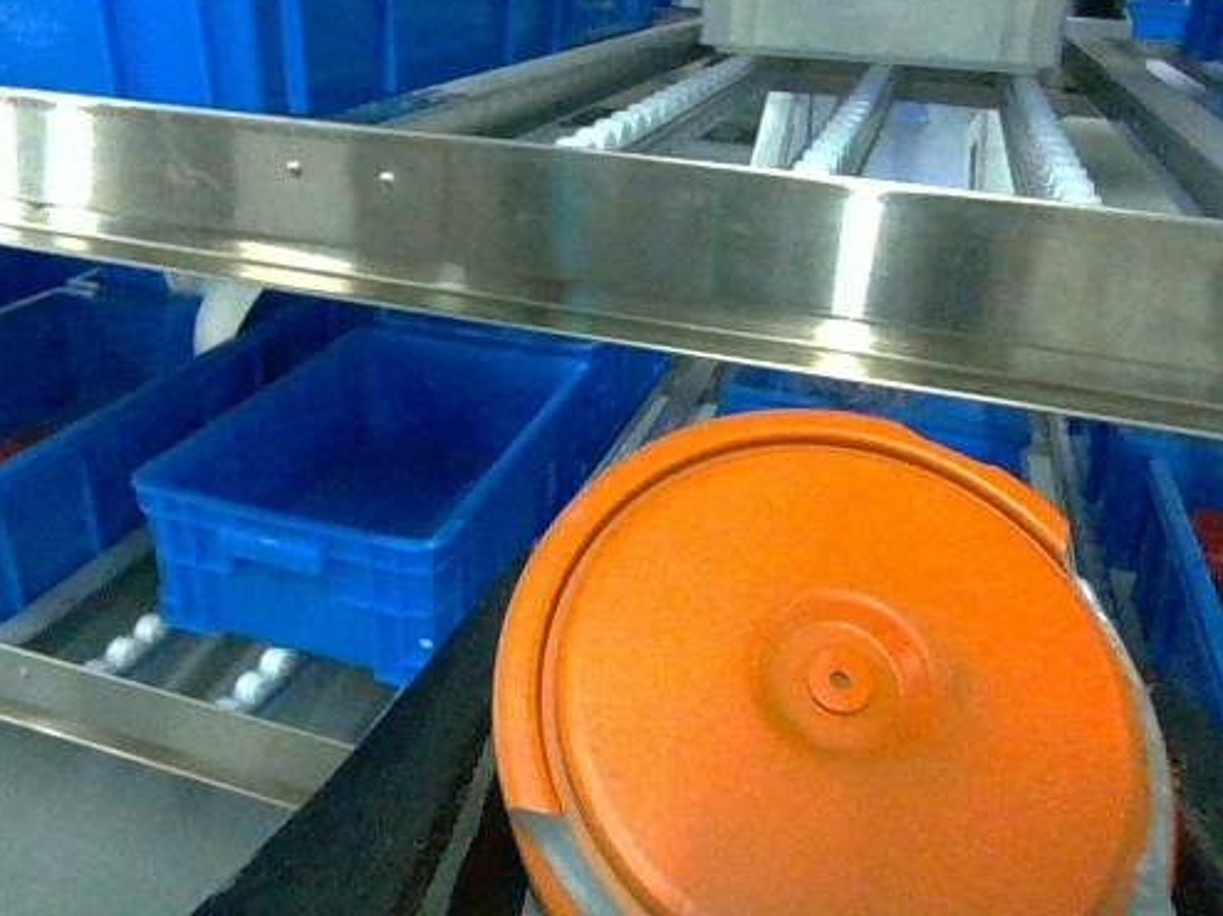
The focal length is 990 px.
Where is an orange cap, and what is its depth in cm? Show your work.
Location: (682, 595)
Opposite edges: (496, 663), (1130, 663)
Span in the image = 1130 − 496 = 634 px
True span ≈ 4.2 cm
Depth = focal length × true span / span in the image = 990 × 4.2 / 634 = 6.6 cm
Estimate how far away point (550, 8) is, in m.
0.910
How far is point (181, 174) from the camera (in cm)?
57.1
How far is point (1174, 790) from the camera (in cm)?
6.2
